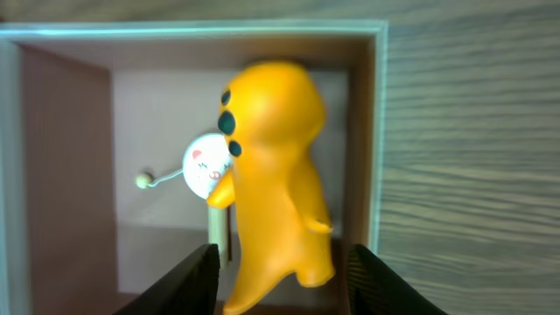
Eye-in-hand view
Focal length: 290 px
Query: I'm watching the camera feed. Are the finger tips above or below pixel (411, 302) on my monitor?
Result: above
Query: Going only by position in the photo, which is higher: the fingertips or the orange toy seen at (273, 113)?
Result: the orange toy seen at (273, 113)
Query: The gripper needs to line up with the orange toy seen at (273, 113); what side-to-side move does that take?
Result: 0.1 inches left
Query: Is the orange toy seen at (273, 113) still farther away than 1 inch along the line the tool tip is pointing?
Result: yes
